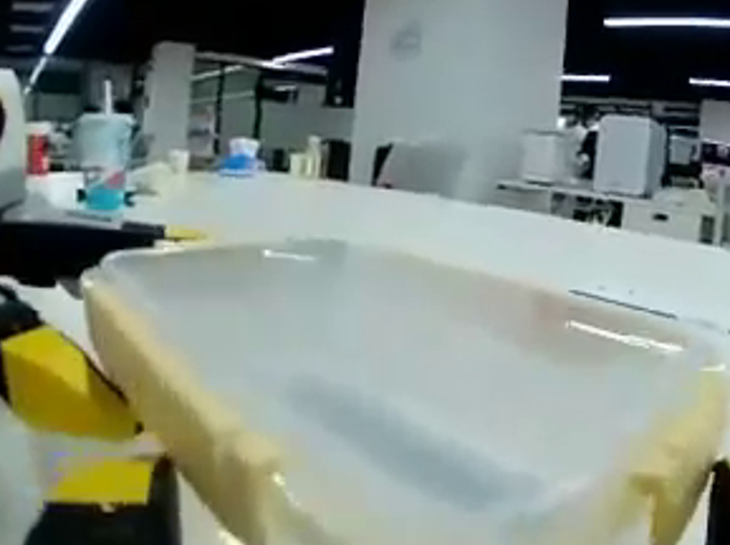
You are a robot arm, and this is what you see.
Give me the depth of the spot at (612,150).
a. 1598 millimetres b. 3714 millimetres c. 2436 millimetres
c. 2436 millimetres
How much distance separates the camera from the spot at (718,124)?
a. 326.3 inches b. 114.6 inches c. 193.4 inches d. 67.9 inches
c. 193.4 inches
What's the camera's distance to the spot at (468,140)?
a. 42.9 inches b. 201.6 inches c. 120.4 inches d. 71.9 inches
c. 120.4 inches
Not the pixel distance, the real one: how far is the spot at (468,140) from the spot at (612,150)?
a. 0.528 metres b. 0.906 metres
b. 0.906 metres
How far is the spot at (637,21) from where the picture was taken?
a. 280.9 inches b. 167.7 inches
b. 167.7 inches
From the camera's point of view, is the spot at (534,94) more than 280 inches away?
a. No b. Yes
a. No
